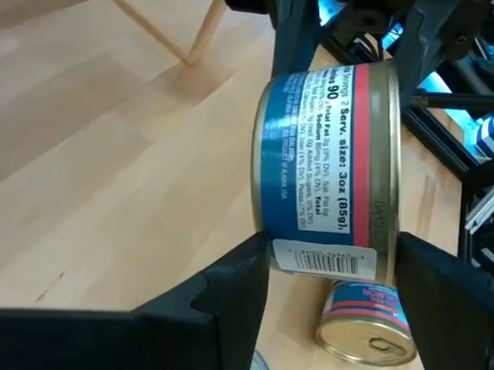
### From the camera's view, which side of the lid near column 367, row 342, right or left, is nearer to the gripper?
left

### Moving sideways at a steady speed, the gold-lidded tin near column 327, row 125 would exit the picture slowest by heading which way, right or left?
left

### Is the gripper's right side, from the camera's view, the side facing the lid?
yes

